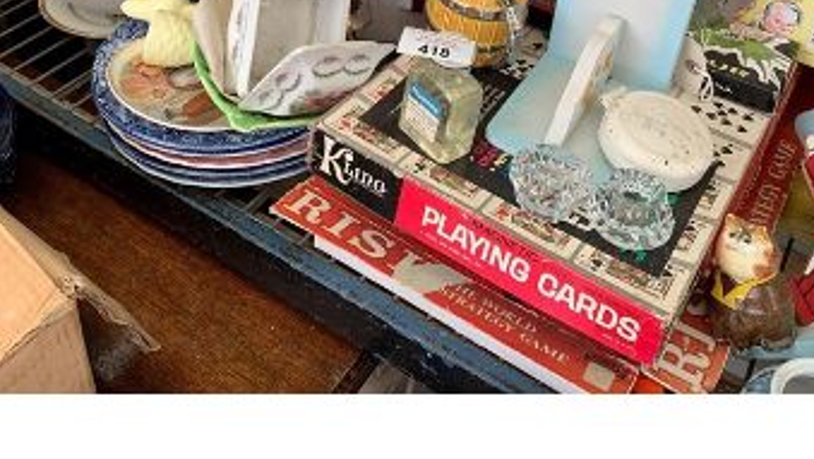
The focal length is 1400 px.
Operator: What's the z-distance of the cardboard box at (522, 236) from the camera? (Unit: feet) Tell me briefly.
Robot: 4.1 feet or so.
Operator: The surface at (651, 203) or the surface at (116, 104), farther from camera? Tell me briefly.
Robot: The surface at (116, 104) is deeper.
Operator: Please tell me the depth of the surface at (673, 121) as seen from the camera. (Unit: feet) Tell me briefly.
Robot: It's 4.3 feet away.
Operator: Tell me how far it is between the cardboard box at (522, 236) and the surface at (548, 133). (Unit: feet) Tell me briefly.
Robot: 0.4 feet or so.
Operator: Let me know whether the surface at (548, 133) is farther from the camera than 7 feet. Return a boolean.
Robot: False
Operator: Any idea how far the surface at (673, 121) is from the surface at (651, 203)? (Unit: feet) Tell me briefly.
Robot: It's about 0.3 feet.
